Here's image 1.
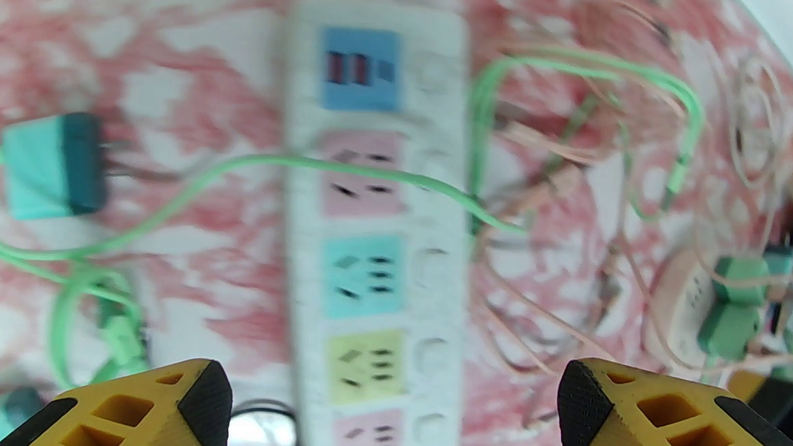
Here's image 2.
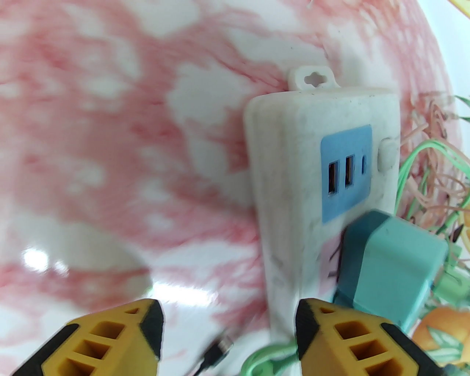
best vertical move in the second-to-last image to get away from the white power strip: down
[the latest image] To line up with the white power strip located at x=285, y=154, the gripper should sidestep right.
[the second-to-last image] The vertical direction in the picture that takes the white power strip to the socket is down.
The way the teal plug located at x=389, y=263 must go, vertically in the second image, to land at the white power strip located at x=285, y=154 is up.
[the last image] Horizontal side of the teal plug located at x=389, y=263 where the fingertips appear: left
